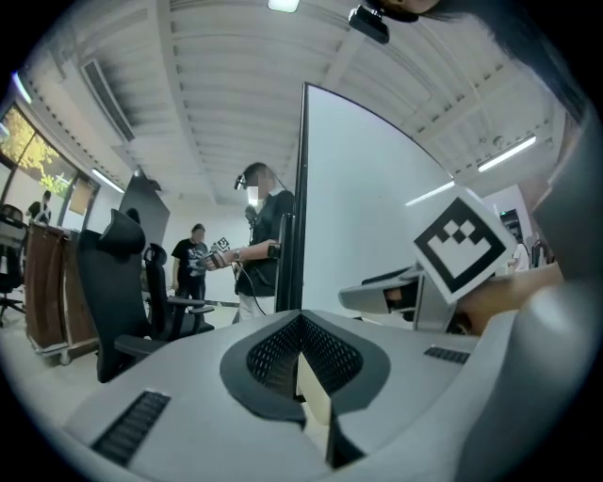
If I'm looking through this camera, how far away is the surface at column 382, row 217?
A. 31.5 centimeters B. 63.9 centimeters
A
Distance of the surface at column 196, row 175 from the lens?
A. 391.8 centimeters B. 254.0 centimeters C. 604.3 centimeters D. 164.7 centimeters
B
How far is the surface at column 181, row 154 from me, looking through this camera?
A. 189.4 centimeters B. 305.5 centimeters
A
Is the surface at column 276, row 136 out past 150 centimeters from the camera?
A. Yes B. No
A
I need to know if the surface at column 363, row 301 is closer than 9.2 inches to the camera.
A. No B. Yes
B
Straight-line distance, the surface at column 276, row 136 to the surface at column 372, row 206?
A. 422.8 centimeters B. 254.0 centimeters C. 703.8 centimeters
B
